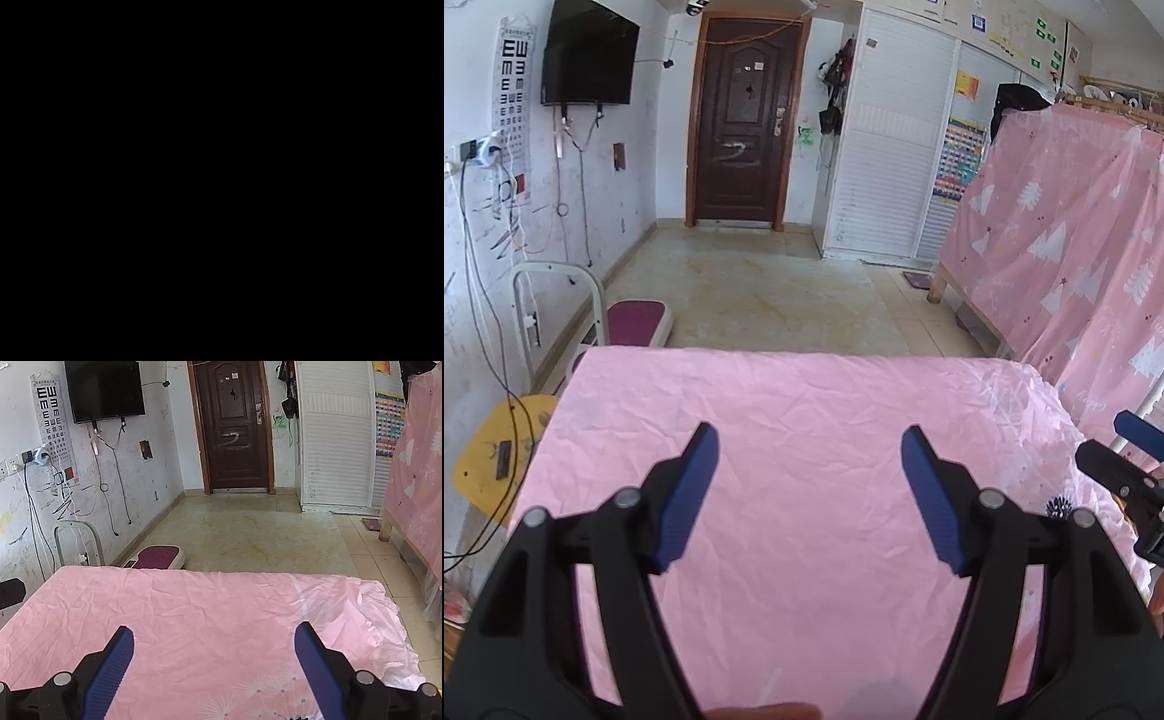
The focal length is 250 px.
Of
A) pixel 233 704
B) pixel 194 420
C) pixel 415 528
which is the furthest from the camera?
pixel 194 420

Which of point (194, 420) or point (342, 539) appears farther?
point (194, 420)

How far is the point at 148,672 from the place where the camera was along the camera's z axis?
227 mm

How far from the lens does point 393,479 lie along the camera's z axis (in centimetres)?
156.4

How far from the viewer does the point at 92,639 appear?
0.271 meters

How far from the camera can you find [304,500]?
246.7 centimetres

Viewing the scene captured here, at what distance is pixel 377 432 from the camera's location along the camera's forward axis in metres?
1.950

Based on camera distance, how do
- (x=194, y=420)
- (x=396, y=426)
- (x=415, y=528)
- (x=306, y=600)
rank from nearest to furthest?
(x=306, y=600)
(x=415, y=528)
(x=396, y=426)
(x=194, y=420)

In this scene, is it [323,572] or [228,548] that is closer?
[323,572]

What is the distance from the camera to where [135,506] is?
209.3 cm

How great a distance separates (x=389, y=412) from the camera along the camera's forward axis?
181.1 cm

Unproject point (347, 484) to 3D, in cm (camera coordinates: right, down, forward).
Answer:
(128.3, -59.8, 226.3)

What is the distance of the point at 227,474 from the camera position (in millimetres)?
3083

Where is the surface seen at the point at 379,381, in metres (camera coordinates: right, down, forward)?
(1.543, -1.593, 1.688)

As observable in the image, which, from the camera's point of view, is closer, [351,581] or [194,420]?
[351,581]

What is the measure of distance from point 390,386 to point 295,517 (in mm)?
1776

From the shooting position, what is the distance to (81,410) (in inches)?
49.70

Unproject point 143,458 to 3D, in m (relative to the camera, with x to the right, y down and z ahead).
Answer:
(-0.722, -0.796, 2.211)

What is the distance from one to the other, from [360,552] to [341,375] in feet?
5.358

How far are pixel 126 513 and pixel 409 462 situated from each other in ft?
7.346

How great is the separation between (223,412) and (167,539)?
1.723 metres

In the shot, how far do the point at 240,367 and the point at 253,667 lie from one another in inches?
122.61

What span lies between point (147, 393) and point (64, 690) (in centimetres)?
268.3
